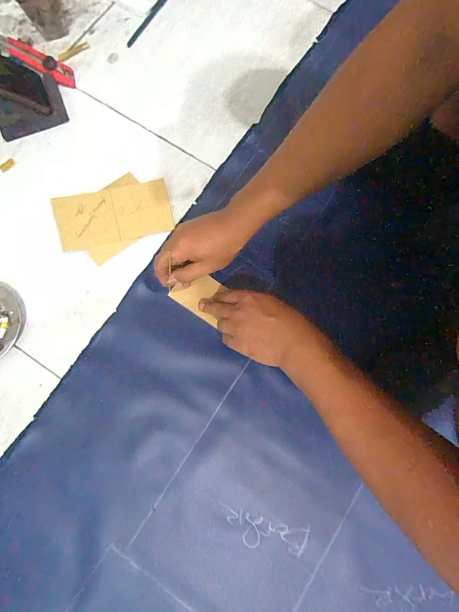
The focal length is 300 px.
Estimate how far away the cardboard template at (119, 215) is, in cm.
46.2
